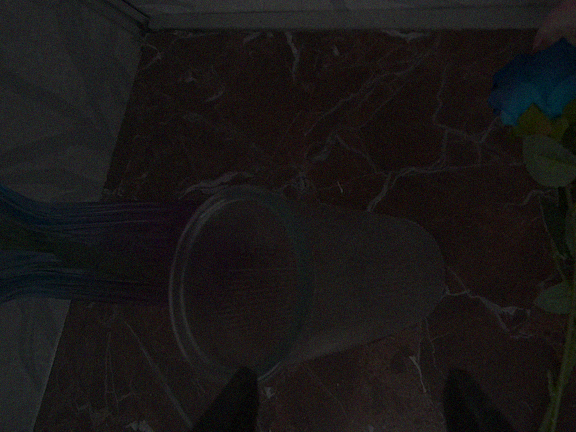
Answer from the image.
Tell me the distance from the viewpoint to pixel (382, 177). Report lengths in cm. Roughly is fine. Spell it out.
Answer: thirty-one centimetres
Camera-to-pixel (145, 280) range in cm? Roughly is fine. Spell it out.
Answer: thirty-one centimetres
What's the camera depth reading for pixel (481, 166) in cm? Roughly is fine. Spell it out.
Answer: twenty-six centimetres
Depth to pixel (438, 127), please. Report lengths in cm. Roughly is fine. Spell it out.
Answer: twenty-eight centimetres
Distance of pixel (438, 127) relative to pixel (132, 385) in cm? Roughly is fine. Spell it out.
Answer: forty-six centimetres
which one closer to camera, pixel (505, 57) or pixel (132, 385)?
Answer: pixel (505, 57)
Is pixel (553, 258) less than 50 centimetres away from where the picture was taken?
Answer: yes
